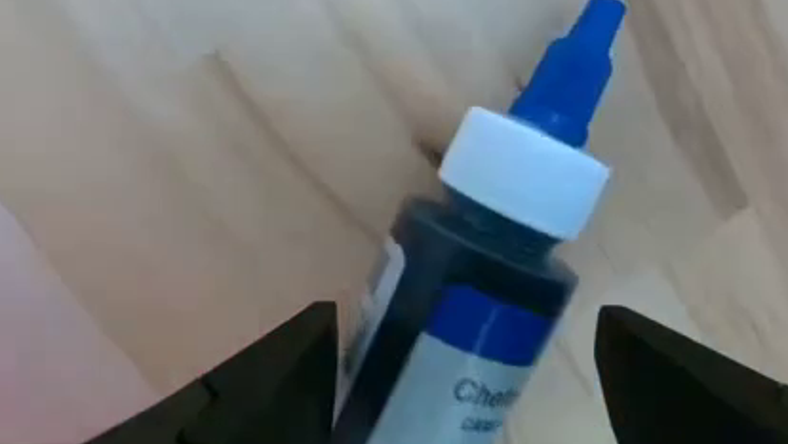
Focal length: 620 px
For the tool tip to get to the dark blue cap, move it 0.5 inches right, 1.6 inches up and 0.1 inches forward.
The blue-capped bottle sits 0.8 inches from the gripper's fingertips.
